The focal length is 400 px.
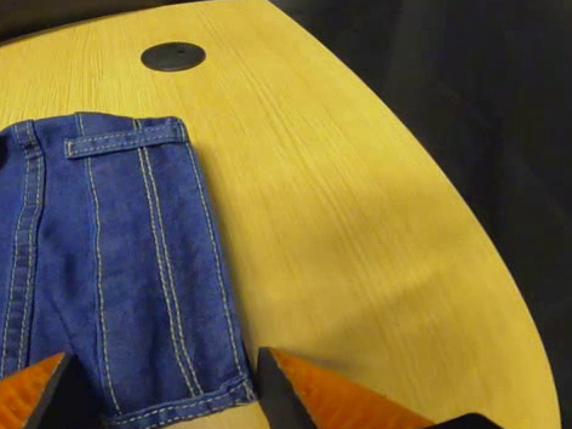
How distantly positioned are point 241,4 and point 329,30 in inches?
5.49

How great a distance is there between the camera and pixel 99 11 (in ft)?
1.026

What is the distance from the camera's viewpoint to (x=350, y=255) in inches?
7.04

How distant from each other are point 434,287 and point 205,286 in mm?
107

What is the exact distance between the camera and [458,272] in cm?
18.0

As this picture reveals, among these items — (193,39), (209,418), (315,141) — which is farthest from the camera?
(193,39)

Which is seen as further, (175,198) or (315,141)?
(315,141)

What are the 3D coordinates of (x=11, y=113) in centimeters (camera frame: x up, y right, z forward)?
(8.5, -19.1, 21.7)

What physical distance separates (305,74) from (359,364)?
0.219 meters

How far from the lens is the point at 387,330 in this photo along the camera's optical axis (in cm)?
16.0

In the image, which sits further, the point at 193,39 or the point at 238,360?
the point at 193,39

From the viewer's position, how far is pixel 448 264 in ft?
0.596

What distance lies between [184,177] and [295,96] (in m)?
0.114

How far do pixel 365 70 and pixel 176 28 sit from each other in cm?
30.2

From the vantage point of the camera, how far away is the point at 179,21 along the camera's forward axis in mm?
315

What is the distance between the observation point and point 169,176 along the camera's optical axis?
0.583ft

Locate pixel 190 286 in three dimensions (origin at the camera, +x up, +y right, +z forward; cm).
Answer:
(-3.3, -3.7, 15.0)

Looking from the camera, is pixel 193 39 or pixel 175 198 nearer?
pixel 175 198

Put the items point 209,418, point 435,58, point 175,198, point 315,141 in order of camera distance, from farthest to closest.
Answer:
1. point 435,58
2. point 315,141
3. point 175,198
4. point 209,418

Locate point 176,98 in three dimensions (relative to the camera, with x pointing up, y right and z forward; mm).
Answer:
(87, -69, 238)

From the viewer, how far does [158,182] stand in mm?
175

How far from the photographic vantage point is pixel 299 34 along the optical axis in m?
0.316

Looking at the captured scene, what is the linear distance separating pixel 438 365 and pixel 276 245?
99 millimetres
